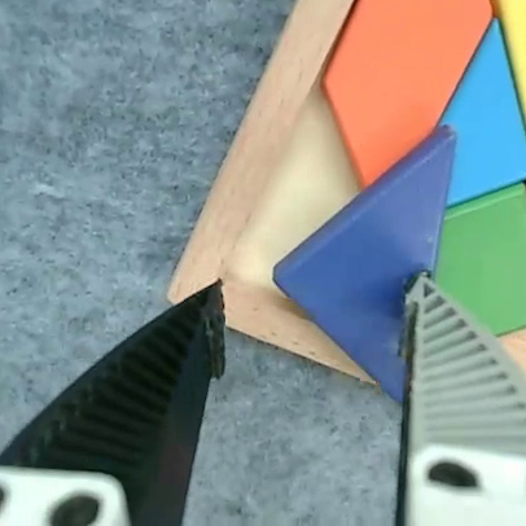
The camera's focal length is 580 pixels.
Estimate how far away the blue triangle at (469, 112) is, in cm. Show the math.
Actual span ≈ 1.6 cm
Edges: (440, 119), (518, 101)
Apparent span = √((518 - 440)² + (119 - 101)²) = 80 px
Distance from the camera = focal length · actual span / apparent span = 580 · 1.6 / 80 = 11.6 cm
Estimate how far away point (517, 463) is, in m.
0.075
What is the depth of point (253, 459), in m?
0.161
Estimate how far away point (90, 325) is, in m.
0.146
